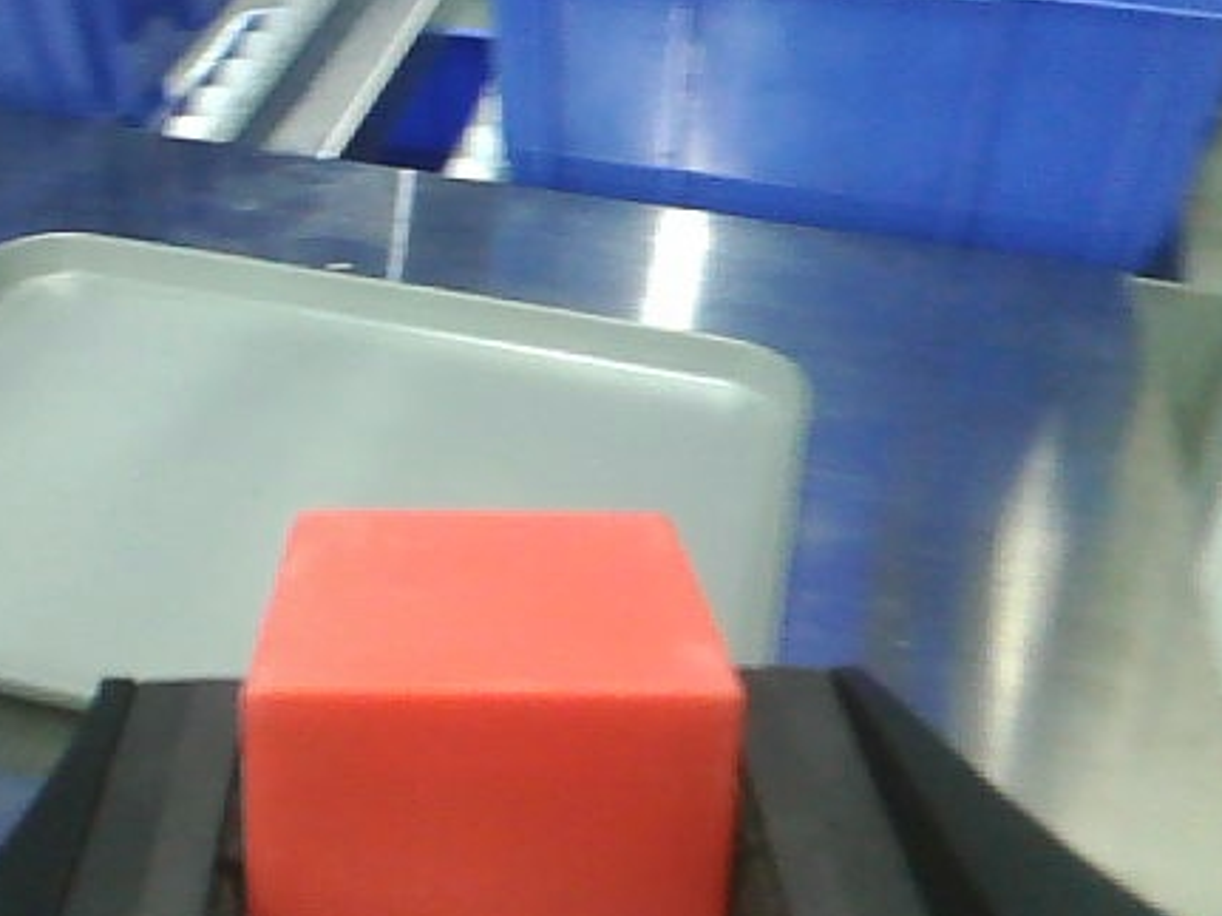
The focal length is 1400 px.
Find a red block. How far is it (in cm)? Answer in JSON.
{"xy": [486, 792], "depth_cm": 9.2}
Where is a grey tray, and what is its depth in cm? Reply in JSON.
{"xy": [228, 469], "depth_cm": 50.0}
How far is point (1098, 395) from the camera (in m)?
0.550
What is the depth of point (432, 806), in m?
0.092
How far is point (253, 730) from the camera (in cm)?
8.9
